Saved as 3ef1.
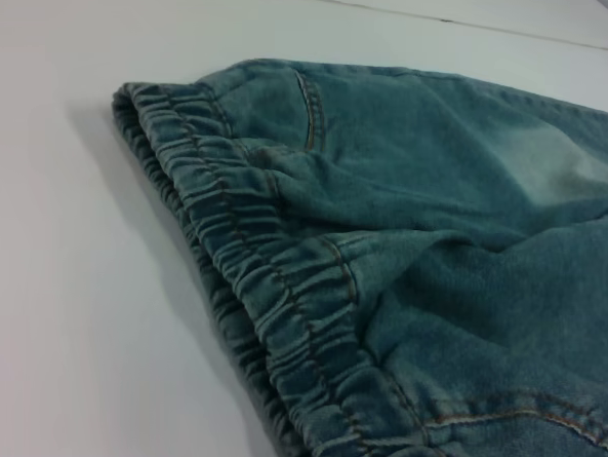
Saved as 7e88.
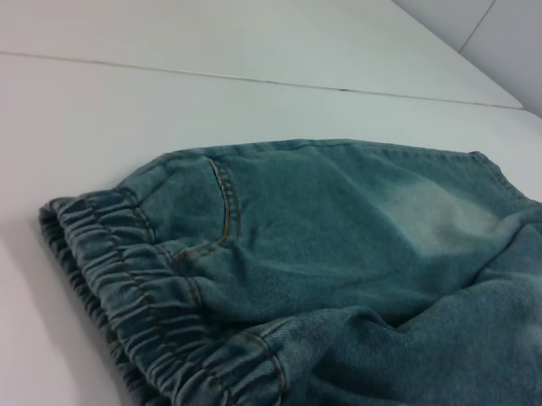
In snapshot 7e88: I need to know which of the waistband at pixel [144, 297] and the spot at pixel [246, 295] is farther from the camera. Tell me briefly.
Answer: The spot at pixel [246, 295] is farther.
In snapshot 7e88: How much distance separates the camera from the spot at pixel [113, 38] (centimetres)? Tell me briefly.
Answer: The spot at pixel [113, 38] sits about 43.3 cm away.
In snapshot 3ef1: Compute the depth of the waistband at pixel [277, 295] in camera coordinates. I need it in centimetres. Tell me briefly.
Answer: 21.5 cm.
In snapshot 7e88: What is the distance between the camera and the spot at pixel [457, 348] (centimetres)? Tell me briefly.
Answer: Roughly 27.9 cm from the viewpoint.
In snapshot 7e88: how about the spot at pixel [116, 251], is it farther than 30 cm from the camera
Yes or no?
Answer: no
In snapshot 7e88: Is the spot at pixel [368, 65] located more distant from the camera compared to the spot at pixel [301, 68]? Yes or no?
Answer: yes
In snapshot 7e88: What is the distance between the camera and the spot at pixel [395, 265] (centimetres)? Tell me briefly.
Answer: The depth is 34.5 cm.
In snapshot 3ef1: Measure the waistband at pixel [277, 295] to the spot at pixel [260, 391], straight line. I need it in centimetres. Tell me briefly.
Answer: Just about 3.3 cm.
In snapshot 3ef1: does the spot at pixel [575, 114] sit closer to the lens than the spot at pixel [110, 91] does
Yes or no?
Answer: no
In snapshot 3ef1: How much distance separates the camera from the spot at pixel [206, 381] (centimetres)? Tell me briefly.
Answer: Depth: 20.7 cm.
